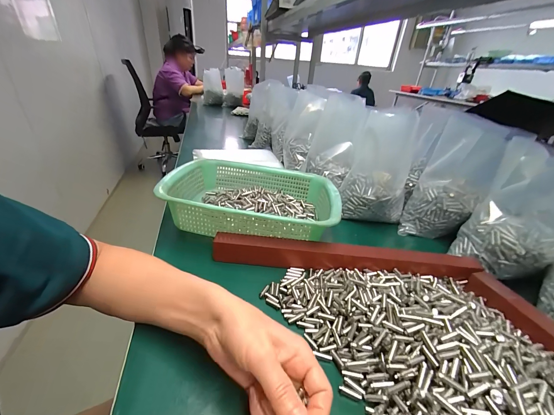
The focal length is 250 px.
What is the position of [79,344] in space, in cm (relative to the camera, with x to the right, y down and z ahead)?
(-34.6, 24.0, 43.1)

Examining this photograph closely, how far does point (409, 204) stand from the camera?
507mm

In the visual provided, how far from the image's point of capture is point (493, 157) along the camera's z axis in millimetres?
418

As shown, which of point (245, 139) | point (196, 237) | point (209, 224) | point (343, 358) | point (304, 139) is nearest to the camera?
point (343, 358)

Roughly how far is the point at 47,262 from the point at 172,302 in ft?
0.383

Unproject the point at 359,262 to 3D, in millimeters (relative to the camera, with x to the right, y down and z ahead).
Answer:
(124, 82, 370)

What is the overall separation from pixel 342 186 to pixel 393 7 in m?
0.649

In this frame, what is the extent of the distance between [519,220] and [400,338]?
27.4cm

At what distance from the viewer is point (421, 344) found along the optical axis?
0.239 m

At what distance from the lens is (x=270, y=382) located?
0.560 ft

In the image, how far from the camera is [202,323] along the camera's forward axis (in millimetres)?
219

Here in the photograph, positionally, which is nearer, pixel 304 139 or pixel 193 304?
pixel 193 304

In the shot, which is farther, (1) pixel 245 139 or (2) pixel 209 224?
(1) pixel 245 139

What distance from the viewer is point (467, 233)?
409 millimetres

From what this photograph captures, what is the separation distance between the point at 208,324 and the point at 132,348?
101mm

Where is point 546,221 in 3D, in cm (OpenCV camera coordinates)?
(37.9, 2.0, 34.6)

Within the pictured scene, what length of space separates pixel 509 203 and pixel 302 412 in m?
0.445

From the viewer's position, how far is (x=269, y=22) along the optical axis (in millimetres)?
1291

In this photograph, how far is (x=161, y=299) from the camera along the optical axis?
0.242 meters

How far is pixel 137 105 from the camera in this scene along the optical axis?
7.438ft

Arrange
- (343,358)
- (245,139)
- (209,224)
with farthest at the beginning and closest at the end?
(245,139)
(209,224)
(343,358)

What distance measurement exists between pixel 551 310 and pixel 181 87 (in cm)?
241.3

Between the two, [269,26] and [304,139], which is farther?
[269,26]
